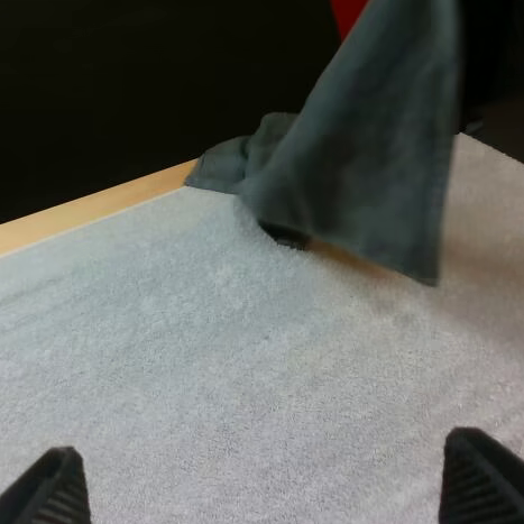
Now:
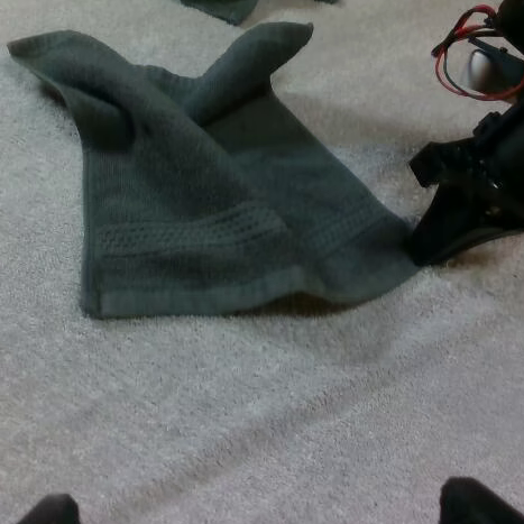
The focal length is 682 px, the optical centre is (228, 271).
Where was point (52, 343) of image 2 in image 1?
out of view
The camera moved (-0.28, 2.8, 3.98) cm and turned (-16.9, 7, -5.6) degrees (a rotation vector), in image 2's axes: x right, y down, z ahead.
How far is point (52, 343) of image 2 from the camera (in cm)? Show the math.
Same point in image 1: out of view, so can't triangulate
Depth by eye ≈ 38.3 cm
